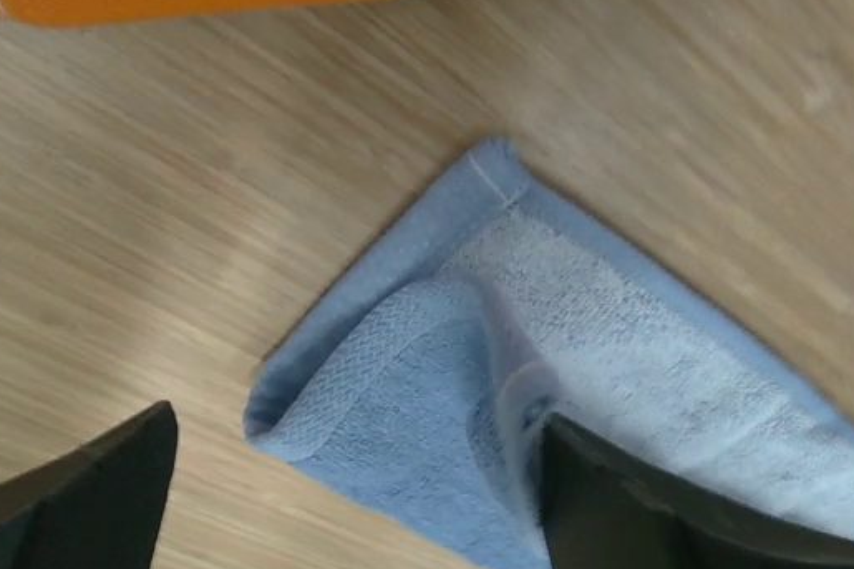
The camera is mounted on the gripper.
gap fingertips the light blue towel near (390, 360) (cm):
2
